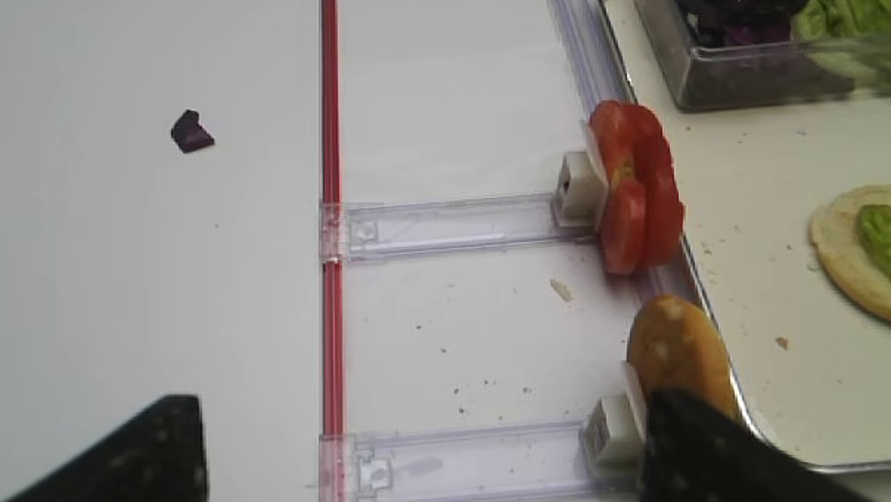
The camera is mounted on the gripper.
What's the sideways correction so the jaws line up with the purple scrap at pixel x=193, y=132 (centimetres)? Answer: 14.1 centimetres left
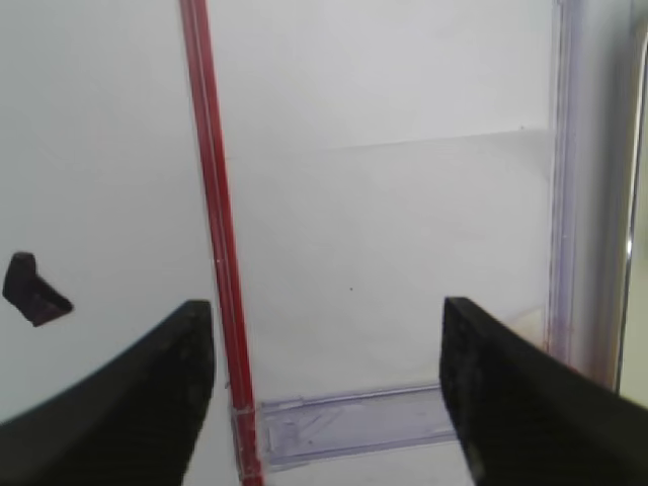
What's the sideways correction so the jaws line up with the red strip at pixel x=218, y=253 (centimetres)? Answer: 5.1 centimetres left
